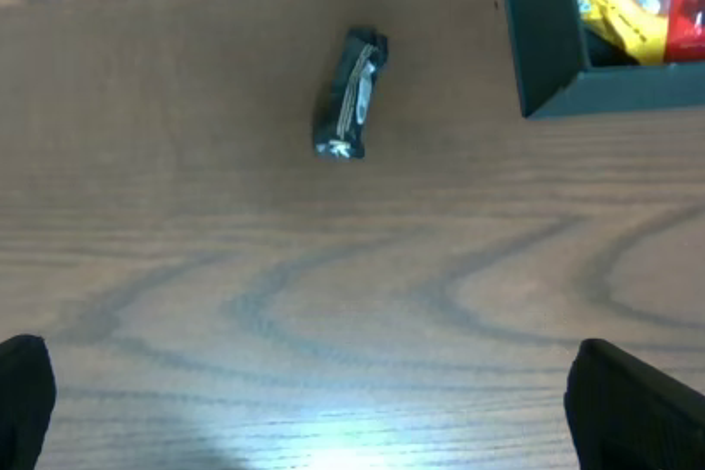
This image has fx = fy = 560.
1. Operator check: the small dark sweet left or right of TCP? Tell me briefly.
Easy: right.
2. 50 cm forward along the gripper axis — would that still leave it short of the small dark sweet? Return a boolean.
false
